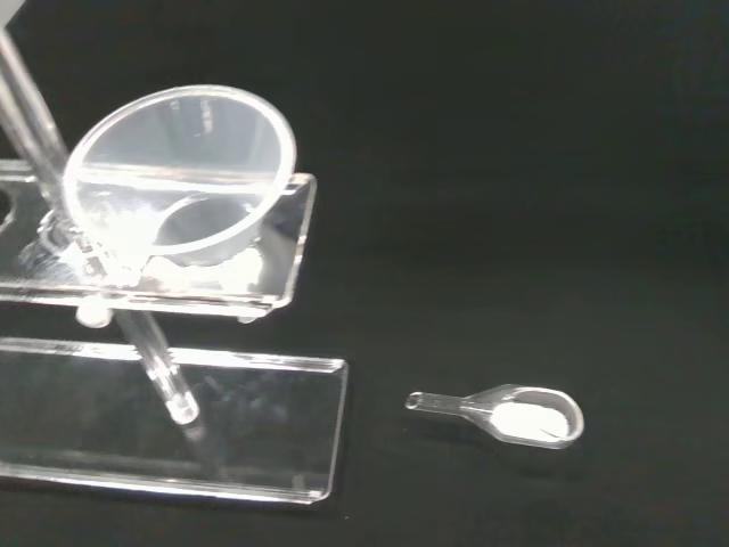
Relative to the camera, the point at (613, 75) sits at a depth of 65.4 cm.
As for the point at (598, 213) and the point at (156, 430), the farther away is the point at (598, 213).
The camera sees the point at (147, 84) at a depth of 67.5 cm.
